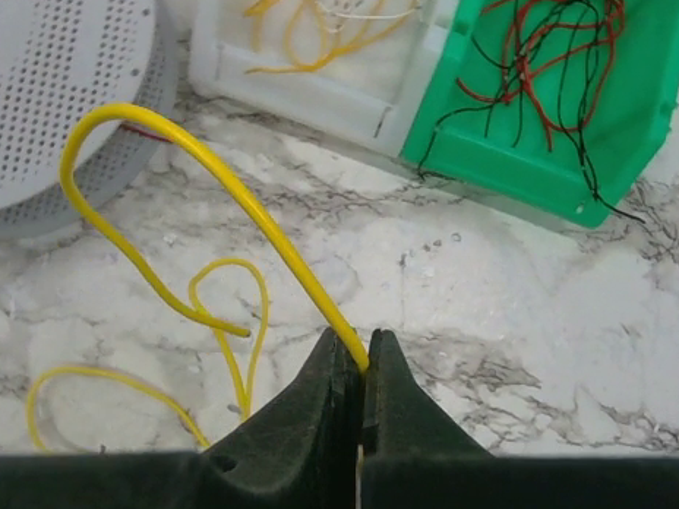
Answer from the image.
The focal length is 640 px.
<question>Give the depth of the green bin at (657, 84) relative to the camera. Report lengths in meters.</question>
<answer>0.314</answer>
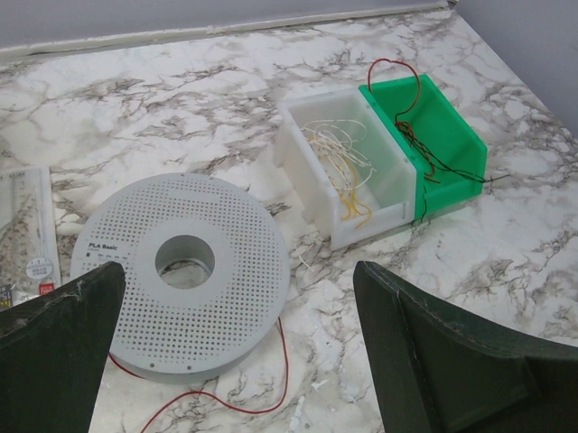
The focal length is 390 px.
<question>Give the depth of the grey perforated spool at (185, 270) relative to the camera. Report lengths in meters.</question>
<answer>0.421</answer>
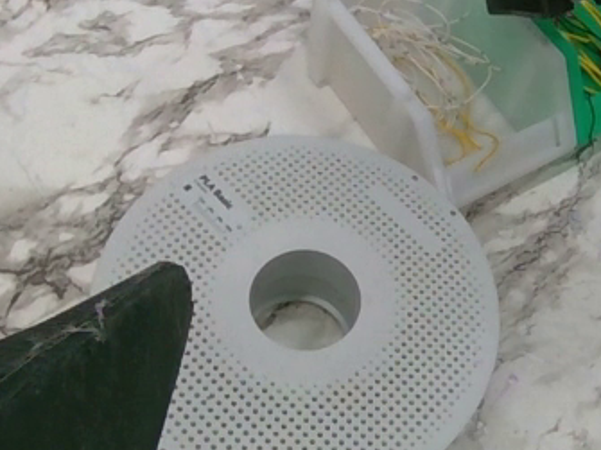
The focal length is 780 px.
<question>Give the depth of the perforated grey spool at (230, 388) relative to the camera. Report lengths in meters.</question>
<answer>0.369</answer>
